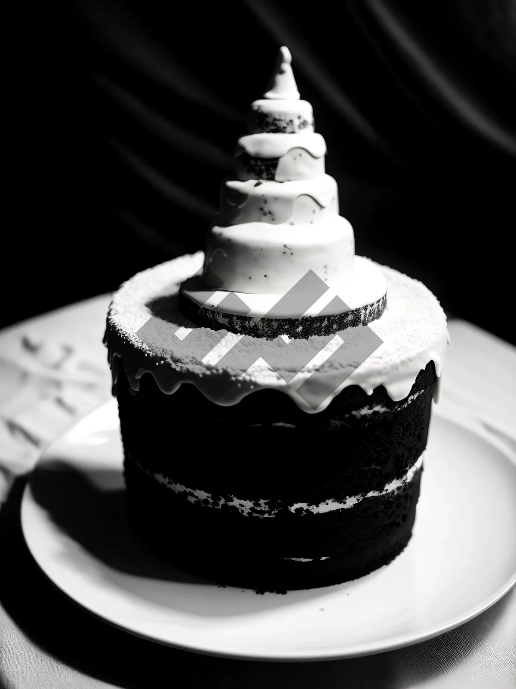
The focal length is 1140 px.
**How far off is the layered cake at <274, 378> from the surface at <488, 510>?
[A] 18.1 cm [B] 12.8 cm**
[A]

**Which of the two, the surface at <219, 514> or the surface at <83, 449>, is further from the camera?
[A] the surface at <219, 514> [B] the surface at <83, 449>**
[B]

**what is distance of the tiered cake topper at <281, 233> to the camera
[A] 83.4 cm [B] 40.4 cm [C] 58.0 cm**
[C]

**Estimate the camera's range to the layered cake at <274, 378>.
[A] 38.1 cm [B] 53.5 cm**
[B]

